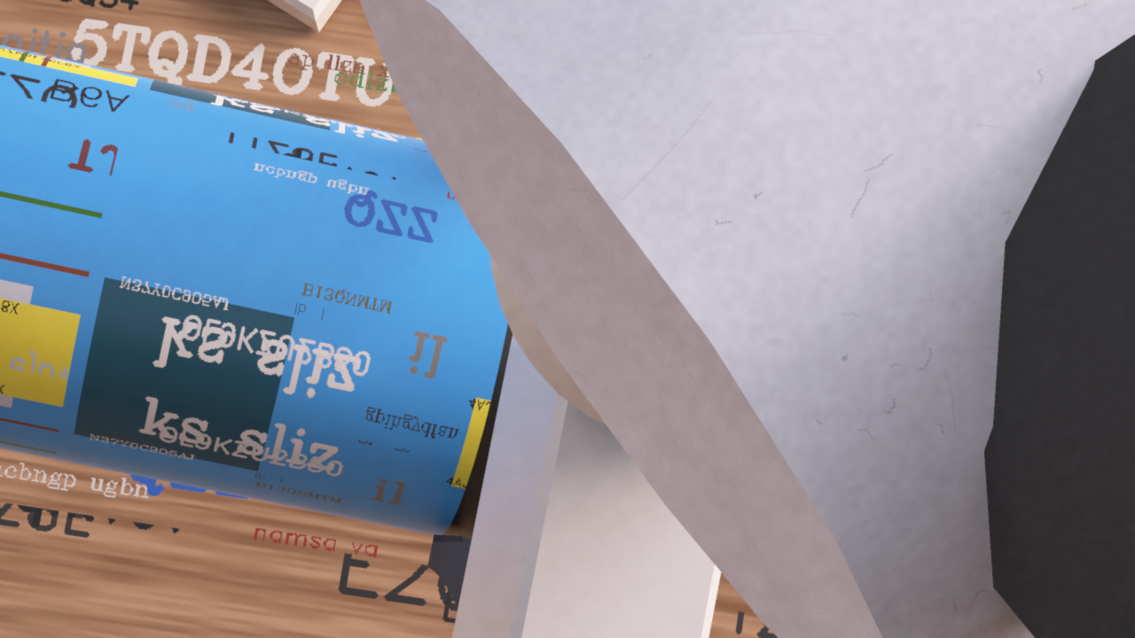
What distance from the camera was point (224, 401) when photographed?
0.44m

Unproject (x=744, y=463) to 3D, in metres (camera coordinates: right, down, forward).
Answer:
(0.012, 0.010, 0.165)

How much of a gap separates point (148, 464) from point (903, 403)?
0.32 m

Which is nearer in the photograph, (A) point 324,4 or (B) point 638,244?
(B) point 638,244

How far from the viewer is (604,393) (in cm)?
20.5

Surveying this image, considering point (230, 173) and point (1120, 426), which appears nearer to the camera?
point (1120, 426)

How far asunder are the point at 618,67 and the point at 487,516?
0.19m

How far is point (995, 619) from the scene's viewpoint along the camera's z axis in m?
0.17

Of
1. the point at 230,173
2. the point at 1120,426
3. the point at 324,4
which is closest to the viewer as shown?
the point at 1120,426

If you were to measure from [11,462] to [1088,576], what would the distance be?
0.58m

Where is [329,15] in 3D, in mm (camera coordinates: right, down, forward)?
(-71, -91, 724)

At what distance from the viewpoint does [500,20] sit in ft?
0.52

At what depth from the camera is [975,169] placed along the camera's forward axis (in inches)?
5.96

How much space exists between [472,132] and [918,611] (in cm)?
4.9

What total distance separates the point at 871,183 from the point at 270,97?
0.58 metres

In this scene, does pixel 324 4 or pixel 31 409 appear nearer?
pixel 31 409

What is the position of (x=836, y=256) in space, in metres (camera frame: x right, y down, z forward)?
(0.017, -0.004, 0.150)

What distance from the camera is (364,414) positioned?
446mm

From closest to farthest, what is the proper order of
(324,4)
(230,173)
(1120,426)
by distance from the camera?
(1120,426)
(230,173)
(324,4)

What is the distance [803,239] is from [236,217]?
301 millimetres

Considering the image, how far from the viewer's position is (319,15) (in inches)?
28.16

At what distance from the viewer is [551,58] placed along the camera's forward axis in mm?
155

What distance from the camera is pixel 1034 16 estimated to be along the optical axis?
0.15 metres
